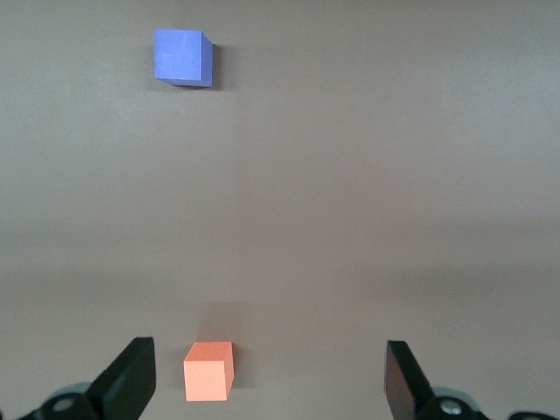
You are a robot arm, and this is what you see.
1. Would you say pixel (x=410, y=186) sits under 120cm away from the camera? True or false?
true
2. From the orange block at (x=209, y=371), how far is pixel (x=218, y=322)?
7.6cm
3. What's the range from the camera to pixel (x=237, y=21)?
54.3cm
